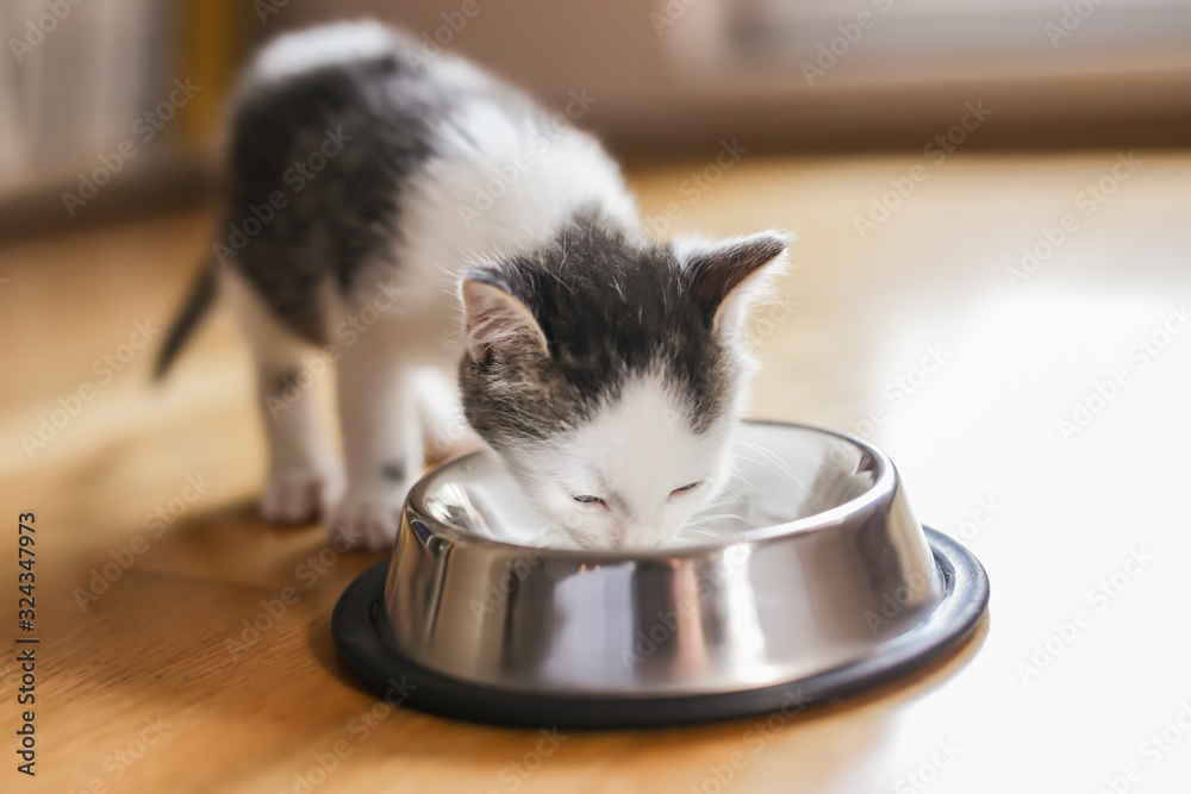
The z-distance from the camera to the stainless steel bowl at [679, 604] is 50.7 cm.
The z-distance from the camera to the black rubber base of bowl at [646, 711] is 50.5 cm.
The z-distance from the camera to the kitten at [482, 242] is 64.4 cm.
Between the spot at [357, 367] and the spot at [991, 632], the nearer to the camera turns out to be the spot at [991, 632].
The vector from the kitten at [482, 242] to the stainless steel bowl at [679, 604] has a length of 18.9 cm.
